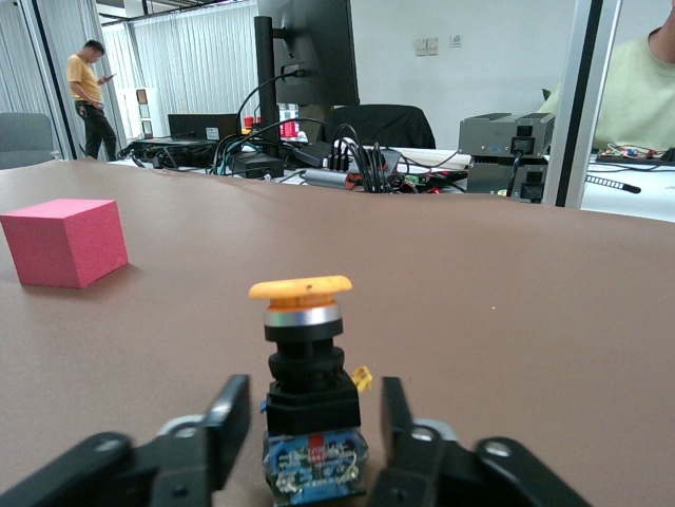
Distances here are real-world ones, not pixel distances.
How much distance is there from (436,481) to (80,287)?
32.9 centimetres

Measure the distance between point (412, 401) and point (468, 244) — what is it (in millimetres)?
248

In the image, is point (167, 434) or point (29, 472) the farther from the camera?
point (29, 472)

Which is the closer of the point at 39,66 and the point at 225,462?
the point at 225,462

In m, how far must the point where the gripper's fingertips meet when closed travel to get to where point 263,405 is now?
0.036

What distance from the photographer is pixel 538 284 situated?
32.2cm

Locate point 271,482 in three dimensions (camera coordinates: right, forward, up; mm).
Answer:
(-23, 135, -74)

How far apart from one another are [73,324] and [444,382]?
9.63 inches

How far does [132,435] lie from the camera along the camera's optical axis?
0.599 feet

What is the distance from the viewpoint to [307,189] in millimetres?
681

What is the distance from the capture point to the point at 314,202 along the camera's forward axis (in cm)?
59.7

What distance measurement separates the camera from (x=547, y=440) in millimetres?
175

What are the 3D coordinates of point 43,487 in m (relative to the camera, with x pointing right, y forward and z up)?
(-0.066, 0.091, -0.051)

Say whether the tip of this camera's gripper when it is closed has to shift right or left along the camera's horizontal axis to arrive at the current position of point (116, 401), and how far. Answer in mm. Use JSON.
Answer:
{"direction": "left", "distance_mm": 102}

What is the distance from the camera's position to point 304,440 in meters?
0.134

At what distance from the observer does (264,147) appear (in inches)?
39.19

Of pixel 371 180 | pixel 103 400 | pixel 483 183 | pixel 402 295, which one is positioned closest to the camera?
pixel 103 400

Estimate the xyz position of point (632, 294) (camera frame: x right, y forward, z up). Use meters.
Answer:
(0.218, 0.303, -0.027)

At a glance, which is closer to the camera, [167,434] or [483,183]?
[167,434]

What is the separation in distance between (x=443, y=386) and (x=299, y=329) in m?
0.110

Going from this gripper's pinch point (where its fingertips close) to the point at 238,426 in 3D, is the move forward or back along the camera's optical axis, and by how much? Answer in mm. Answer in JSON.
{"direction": "back", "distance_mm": 23}

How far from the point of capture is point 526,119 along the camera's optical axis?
57.6 cm

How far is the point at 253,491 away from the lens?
0.509 ft

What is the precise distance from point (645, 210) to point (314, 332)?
24.23 inches

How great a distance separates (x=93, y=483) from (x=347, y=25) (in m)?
0.805

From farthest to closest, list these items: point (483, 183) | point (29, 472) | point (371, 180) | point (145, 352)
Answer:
1. point (371, 180)
2. point (483, 183)
3. point (145, 352)
4. point (29, 472)

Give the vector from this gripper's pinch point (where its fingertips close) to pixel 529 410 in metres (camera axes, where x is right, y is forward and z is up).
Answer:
(0.100, 0.029, -0.010)
